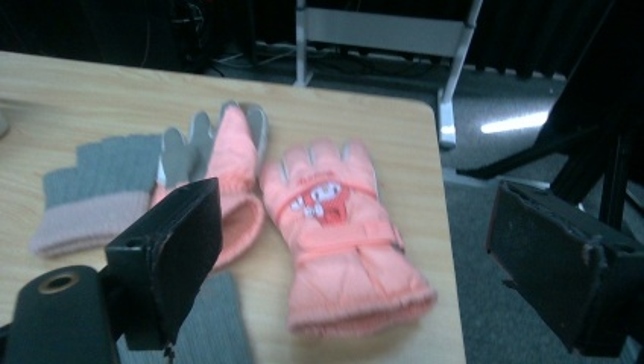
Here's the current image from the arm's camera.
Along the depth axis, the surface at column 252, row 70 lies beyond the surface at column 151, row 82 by 1.34 meters.
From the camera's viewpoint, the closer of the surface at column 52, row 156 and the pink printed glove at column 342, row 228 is the pink printed glove at column 342, row 228.
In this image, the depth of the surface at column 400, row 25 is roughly 1.47 meters.
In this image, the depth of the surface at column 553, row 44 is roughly 1.78 meters.
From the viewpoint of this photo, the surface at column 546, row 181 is 1.22 meters away.
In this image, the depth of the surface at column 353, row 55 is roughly 2.06 meters.
